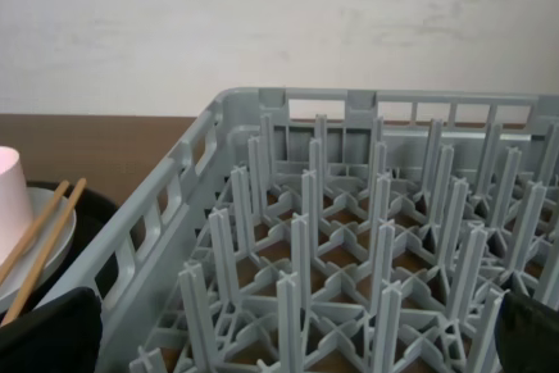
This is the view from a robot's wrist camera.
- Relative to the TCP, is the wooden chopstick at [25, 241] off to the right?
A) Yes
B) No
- B
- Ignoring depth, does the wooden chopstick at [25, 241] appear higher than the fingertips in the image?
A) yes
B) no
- A
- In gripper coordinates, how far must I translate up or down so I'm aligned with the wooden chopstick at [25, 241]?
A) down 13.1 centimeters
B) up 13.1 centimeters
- A
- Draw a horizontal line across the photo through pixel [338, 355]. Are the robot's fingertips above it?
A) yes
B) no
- A
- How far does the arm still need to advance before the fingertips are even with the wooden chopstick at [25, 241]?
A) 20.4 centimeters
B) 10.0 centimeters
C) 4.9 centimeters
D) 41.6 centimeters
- A
